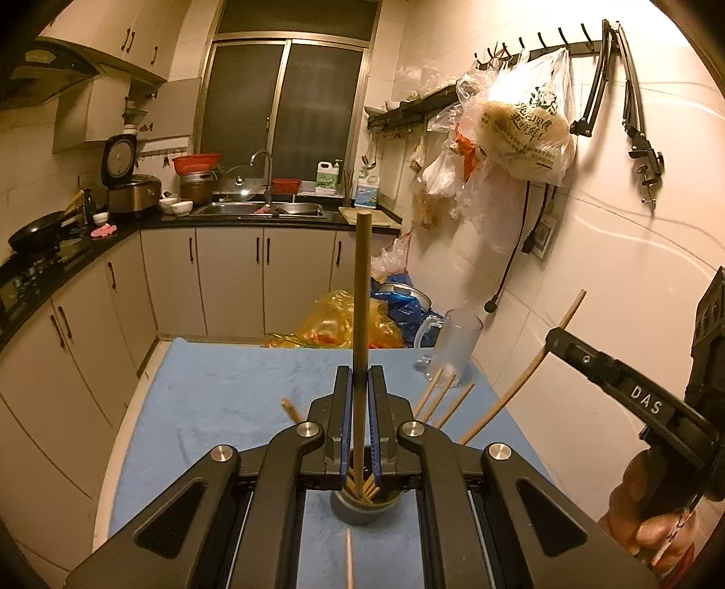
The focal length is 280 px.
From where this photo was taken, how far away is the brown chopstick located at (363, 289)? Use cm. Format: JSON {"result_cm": 10.1}
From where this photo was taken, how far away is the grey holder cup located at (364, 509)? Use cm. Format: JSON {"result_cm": 24.3}
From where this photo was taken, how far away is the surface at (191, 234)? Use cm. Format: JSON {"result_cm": 120.6}
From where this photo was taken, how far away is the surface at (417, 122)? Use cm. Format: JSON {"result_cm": 115.0}
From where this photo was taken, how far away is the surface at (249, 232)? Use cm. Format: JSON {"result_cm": 128.4}
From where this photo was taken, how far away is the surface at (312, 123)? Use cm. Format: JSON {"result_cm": 161.0}
